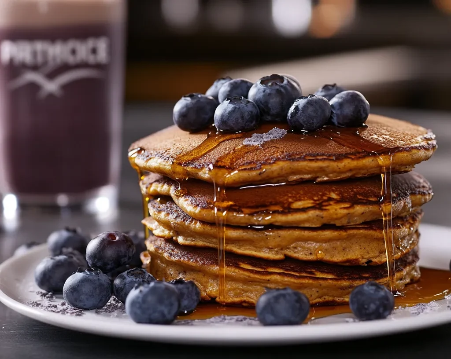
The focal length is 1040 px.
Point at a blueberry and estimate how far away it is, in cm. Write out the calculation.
Location: (153, 303)
Endpoints: (125, 306), (179, 301)
Span in the image = sqrt((179 - 125)**2 + (306 - 301)**2) = 54 px
Physical span ~ 1.7 cm
Distance from the camera = focal length * physical span / span in the image = 1040 * 1.7 / 54 = 32.7 cm
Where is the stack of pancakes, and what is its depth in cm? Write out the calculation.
Location: (283, 207)
Endpoints: (150, 211), (430, 198)
Span in the image = sqrt((430 - 150)**2 + (211 - 198)**2) = 280 px
Physical span ~ 9.4 cm
Distance from the camera = focal length * physical span / span in the image = 1040 * 9.4 / 280 = 34.9 cm
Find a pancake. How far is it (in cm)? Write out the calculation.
Location: (284, 152)
Endpoints: (131, 159), (435, 146)
Span in the image = sqrt((435 - 131)**2 + (159 - 146)**2) = 304 px
Physical span ~ 10.2 cm
Distance from the camera = focal length * physical span / span in the image = 1040 * 10.2 / 304 = 34.9 cm
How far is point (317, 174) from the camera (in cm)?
34.4
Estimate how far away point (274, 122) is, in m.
0.368
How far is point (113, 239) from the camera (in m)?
0.367
